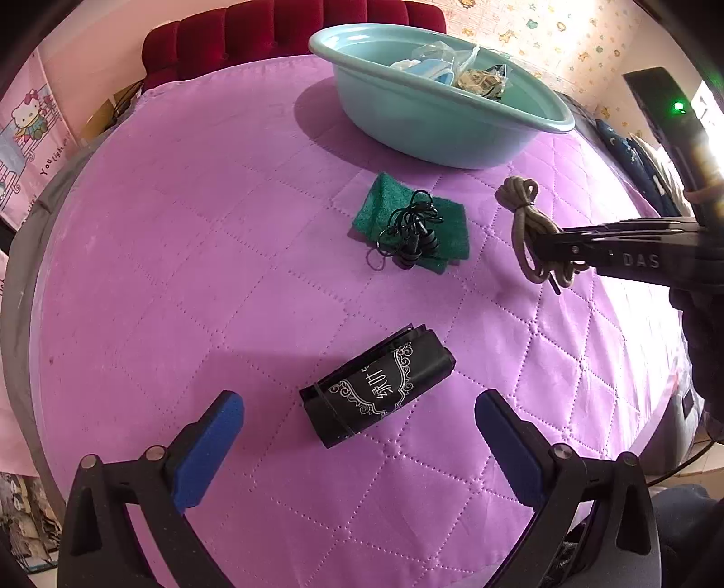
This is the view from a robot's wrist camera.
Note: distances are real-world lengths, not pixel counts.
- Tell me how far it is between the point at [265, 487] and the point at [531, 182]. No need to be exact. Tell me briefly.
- I'd say 0.27 metres.
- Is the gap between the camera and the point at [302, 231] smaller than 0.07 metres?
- No
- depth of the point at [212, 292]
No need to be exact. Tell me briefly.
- The point at [212, 292] sits about 0.16 metres away.
